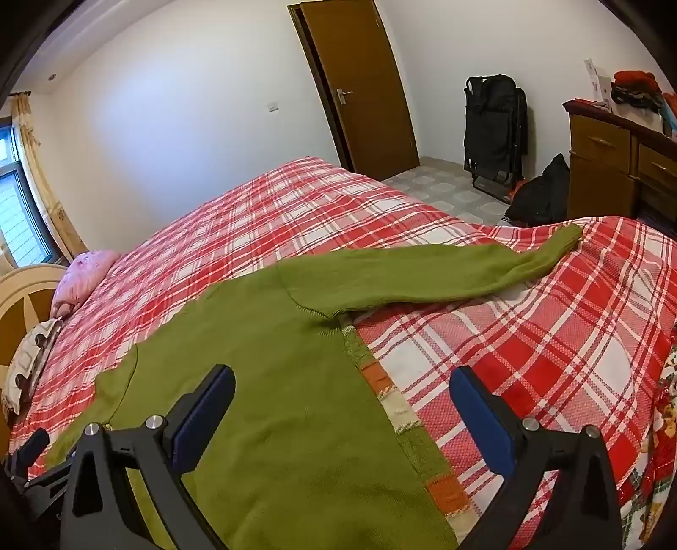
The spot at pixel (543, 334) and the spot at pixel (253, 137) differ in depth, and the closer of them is the spot at pixel (543, 334).
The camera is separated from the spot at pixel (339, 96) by 6 ft.
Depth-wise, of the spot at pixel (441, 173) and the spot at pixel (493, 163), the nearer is the spot at pixel (493, 163).
